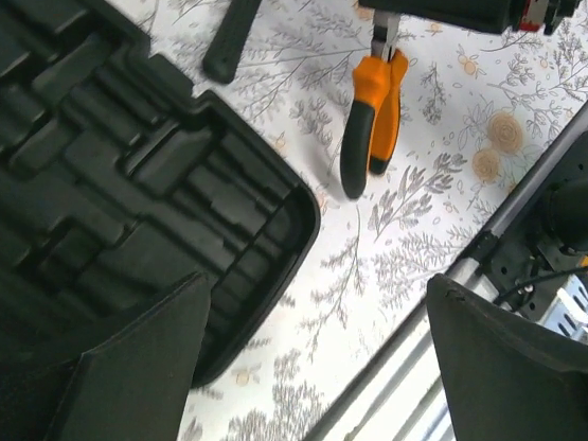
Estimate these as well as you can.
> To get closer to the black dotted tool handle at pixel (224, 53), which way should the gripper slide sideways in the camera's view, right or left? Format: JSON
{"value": "left"}
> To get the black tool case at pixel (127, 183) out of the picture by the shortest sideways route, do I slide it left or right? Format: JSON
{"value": "left"}
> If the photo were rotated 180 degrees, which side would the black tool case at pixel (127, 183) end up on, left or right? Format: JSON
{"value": "right"}
